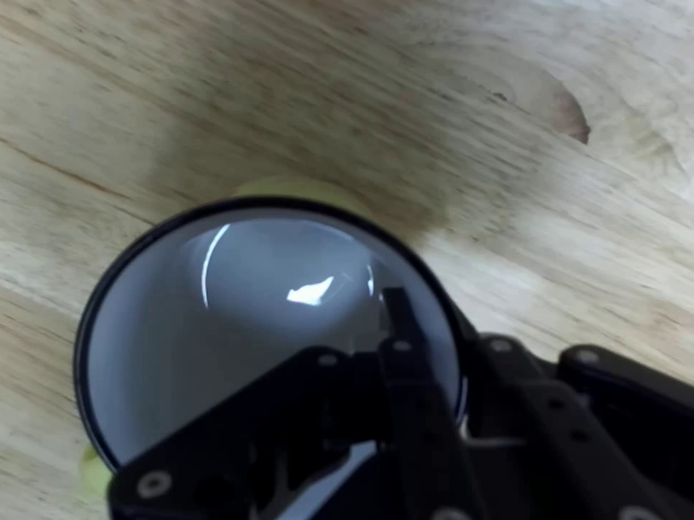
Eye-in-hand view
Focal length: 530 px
Less than 94 mm from the camera: is that where the cup at (249, 289) is? No
I need to know: is the spot at pixel (243, 89) over 100 mm from the camera? Yes
How far away does the spot at pixel (589, 365) sit from the point where this was shot? Report lengths in millimetres. Number only. 119
Find the real distance, not the image one, between the cup at (249, 289) and the spot at pixel (243, 89). Report lengths in millimetres. Number only. 75
At what distance from the camera does the spot at pixel (685, 178) appear? Report lengths in millimetres. Number only. 208
I want to know how far the spot at pixel (685, 178) is from the spot at pixel (223, 354). Report lengths in millimetres. Number only. 188
What's the range from the camera to the spot at pixel (447, 67)? Report lengths in millimetres. Number only. 193
Say the depth of the spot at pixel (94, 375). Report lengths in millimetres. Number only. 136
